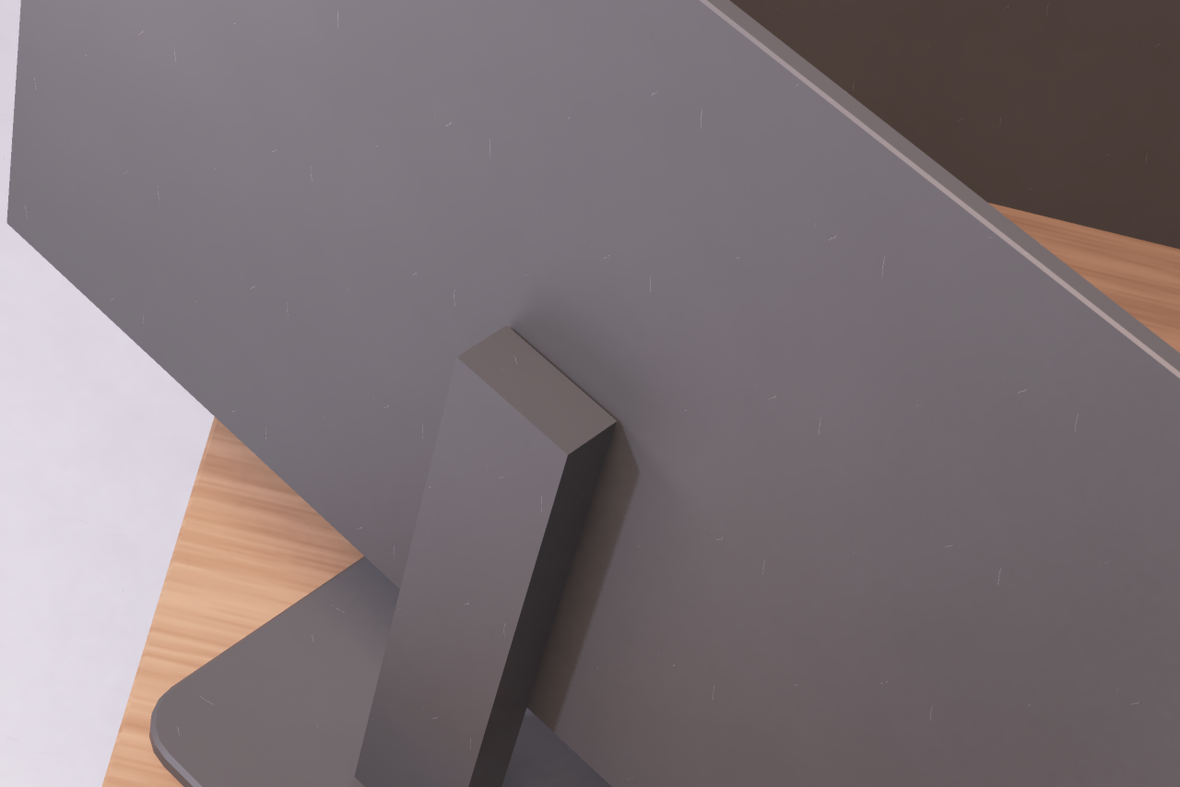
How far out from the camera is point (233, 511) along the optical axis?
1.306 m

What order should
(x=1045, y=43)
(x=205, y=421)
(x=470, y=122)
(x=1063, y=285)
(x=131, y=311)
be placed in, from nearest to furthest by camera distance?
(x=1063, y=285) → (x=470, y=122) → (x=131, y=311) → (x=1045, y=43) → (x=205, y=421)

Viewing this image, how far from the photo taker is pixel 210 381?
3.931 feet

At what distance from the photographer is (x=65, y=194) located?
47.60 inches

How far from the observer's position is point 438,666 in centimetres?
112.5

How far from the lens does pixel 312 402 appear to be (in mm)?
1150

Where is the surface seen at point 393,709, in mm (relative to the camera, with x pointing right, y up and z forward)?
(-79, -127, 1165)

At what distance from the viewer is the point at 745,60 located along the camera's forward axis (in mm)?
880

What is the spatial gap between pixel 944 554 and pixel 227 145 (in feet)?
1.120

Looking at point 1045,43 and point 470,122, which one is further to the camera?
point 1045,43

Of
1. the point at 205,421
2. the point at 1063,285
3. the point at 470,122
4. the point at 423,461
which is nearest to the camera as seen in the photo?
the point at 1063,285

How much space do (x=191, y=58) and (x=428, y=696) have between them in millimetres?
264

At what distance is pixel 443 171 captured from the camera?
101.5cm

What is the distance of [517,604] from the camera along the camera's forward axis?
106.3 cm

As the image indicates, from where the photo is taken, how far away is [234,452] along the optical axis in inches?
52.27

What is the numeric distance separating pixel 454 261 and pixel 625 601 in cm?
14.0

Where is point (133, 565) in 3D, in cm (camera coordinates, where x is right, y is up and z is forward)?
(-36.6, -13.8, 232.9)

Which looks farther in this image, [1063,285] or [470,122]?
[470,122]

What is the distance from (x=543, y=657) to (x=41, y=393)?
1.381 meters

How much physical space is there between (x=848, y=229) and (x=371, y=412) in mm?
295

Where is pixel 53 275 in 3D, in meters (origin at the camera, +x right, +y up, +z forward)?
(-0.463, 0.102, 2.511)

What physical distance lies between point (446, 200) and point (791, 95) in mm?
187

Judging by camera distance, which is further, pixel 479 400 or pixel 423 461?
pixel 423 461
